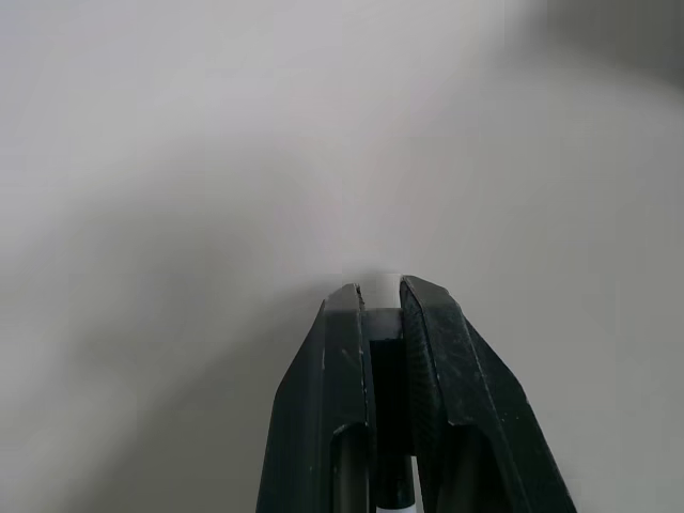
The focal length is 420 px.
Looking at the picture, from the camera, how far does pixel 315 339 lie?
0.07m

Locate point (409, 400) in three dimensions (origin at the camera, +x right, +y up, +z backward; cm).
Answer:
(1.2, -2.5, -7.5)

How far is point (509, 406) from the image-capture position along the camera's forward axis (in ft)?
0.20

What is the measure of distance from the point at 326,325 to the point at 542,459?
0.126 feet

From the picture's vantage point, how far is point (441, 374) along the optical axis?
6.3 cm

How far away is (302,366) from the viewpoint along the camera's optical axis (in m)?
0.07

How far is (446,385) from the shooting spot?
0.200 ft

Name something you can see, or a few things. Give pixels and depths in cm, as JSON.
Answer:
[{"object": "white-barrelled marker", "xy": [379, 284], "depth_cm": 11.7}]

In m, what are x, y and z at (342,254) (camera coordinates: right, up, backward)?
(0.000, 0.001, -0.122)

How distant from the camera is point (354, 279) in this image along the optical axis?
11.9 centimetres

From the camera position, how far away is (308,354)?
0.07m

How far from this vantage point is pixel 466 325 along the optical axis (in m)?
0.07
